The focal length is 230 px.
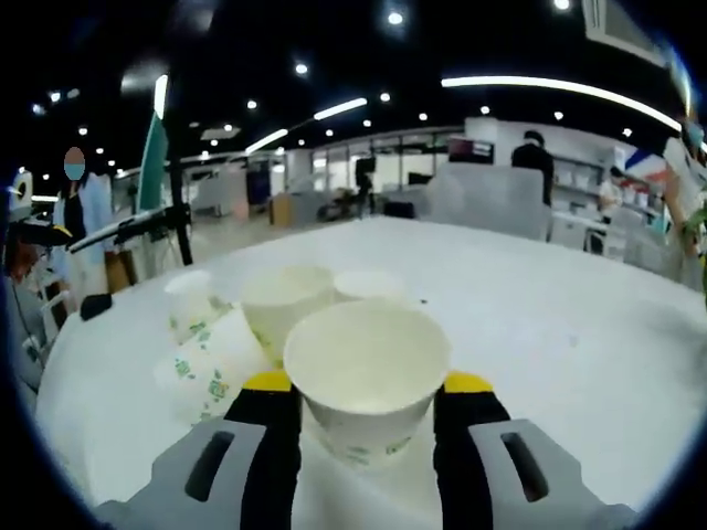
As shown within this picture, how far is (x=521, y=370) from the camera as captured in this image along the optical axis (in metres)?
0.163

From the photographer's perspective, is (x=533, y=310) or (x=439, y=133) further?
(x=439, y=133)

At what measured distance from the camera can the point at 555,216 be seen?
173.1 cm

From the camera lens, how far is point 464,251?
0.514 metres

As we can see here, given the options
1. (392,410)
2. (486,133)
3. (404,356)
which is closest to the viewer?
(392,410)

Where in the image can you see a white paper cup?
(367, 375)

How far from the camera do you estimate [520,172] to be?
0.655 metres

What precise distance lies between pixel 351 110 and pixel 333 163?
4.720 feet

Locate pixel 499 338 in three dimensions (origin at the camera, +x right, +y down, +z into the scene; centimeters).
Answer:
(14.4, 7.4, 21.2)

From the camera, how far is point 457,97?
3.362 m

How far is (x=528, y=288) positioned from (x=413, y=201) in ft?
13.019

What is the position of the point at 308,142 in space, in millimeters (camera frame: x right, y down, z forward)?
(-1365, -3079, 5031)

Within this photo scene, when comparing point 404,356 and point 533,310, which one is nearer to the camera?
point 404,356

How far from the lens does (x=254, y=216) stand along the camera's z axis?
5.439 meters

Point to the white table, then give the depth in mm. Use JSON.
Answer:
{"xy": [551, 320], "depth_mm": 224}

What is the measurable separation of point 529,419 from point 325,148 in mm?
5950

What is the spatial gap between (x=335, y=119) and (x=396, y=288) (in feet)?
19.824

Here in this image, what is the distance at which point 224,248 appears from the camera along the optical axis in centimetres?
380.0

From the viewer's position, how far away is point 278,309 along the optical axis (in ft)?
0.442
